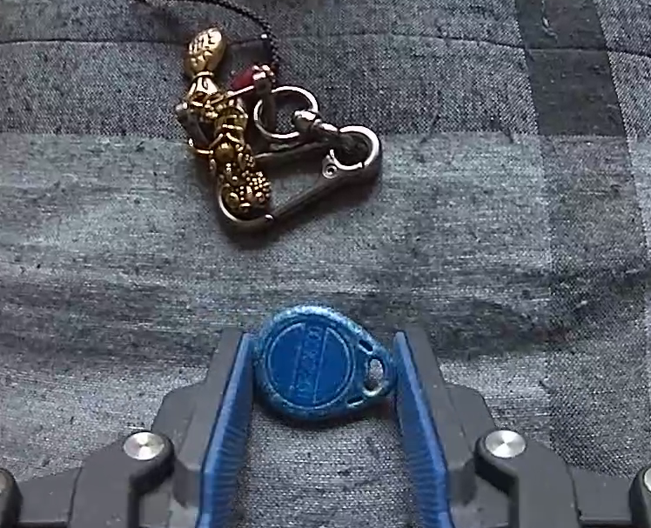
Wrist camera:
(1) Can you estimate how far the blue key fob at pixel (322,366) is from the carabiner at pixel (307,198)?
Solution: 4.1 centimeters
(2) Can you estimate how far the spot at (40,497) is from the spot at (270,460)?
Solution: 5.7 centimeters
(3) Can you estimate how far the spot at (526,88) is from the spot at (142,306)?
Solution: 11.7 centimeters
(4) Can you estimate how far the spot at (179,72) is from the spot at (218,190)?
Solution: 4.0 centimeters
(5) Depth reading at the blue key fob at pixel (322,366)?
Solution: 11.8 centimeters
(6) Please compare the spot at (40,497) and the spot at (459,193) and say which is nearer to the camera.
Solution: the spot at (40,497)
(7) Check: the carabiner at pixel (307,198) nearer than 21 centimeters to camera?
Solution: yes
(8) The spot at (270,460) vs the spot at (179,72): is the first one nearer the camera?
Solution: yes
